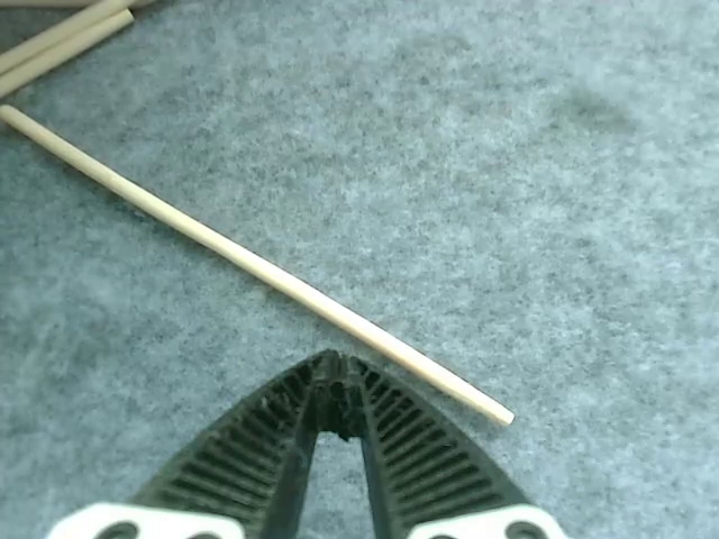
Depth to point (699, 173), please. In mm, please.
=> 159
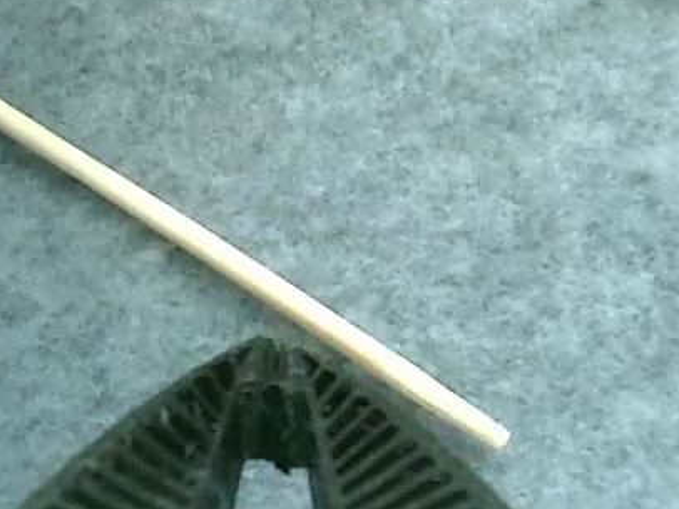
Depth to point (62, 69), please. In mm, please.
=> 164
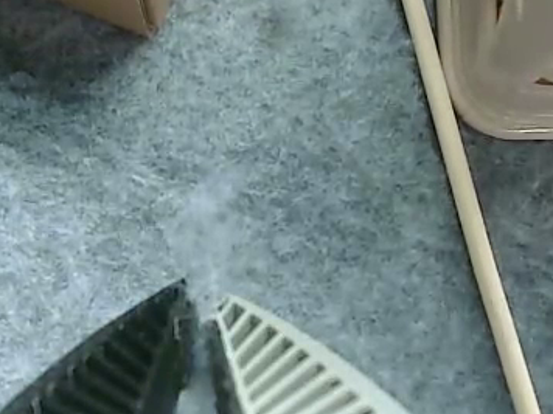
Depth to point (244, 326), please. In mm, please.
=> 127
